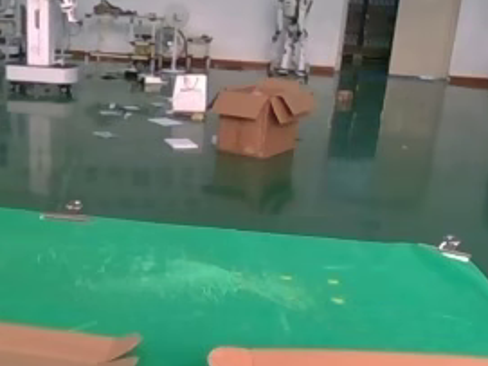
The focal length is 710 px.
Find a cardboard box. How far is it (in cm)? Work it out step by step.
Position in the image: (262, 114)
Edge pixels: (220, 125), (310, 111)
Apparent span = √((310 − 220)² + (125 − 111)²) = 91 px
True span ≈ 53.5 cm
Distance = focal length × true span / apparent span = 710 × 53.5 / 91 = 417.4 cm
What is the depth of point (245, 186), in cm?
380.8
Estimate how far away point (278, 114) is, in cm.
408.9
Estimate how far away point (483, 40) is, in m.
6.069
